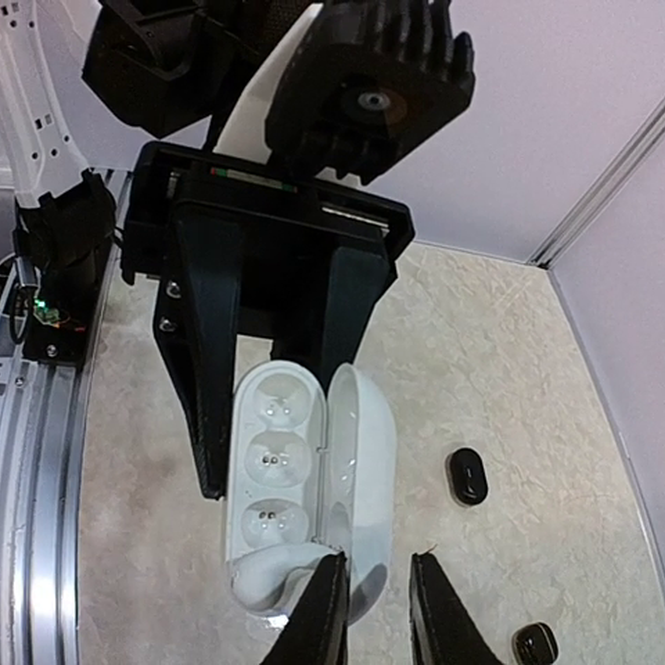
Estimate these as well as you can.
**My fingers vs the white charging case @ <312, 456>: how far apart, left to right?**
left: 0.016 m

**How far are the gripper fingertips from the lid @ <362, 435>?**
0.031 m

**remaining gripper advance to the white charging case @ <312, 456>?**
0.028 m

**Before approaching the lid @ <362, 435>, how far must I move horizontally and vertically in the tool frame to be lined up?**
left: 0.003 m, up: 0.022 m

